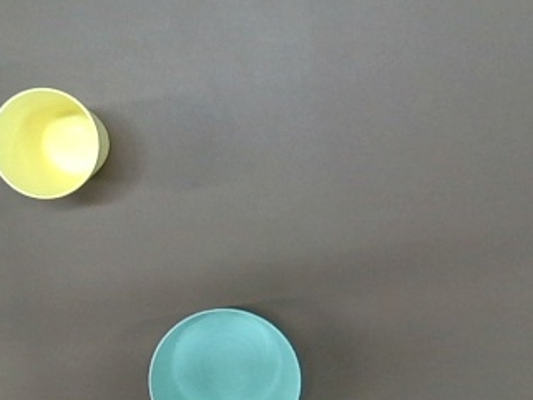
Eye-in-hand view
The estimated width of the cup at pixel column 48, row 143 is 3.6 in.
The cup at pixel column 48, row 143 appears at a camera distance of 20.5 in.
